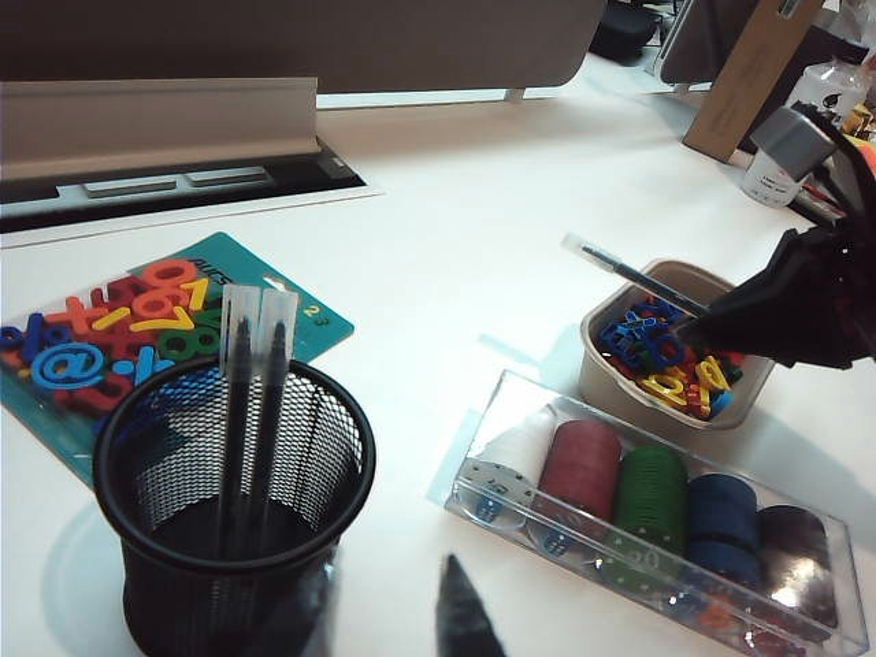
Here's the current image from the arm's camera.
the pen container near (234, 494) depth (from camera) (millimetres) = 236
the pen container near (234, 494) L/R = left
